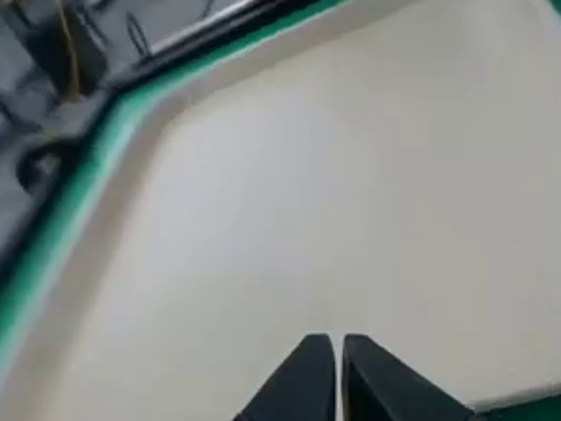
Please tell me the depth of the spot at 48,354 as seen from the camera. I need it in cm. Measured from the camera, the spot at 48,354 is 37.2 centimeters away.
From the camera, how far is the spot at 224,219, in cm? From the lens, the spot at 224,219 is about 39.0 centimeters away.
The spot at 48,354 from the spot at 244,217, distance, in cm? The actual distance between the spot at 48,354 and the spot at 244,217 is close to 14.6 centimeters.
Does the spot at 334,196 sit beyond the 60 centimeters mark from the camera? no
